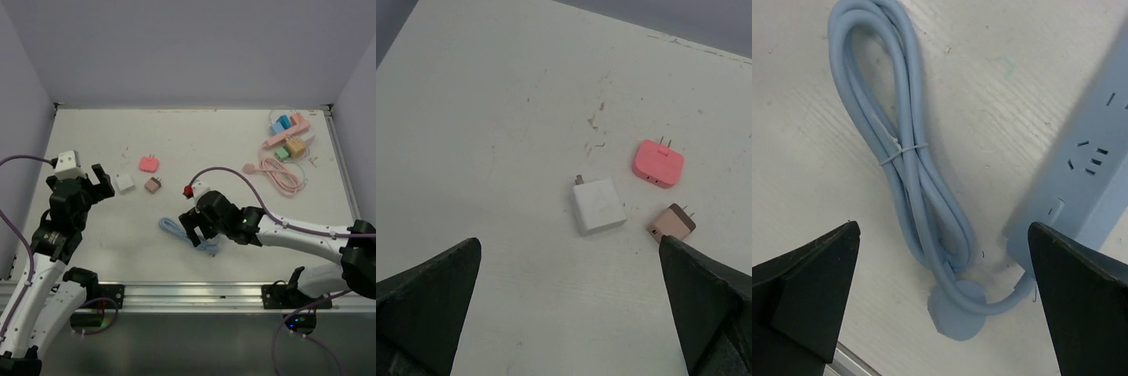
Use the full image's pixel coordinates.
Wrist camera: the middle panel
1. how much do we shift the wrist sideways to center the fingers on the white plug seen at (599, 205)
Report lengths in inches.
In the left-right direction, the white plug seen at (599, 205) is displaced from the claw by 0.9 inches to the right.
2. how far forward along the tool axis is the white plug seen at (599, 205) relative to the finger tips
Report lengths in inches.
The forward offset of the white plug seen at (599, 205) from the gripper's fingertips along the approach axis is 5.6 inches.
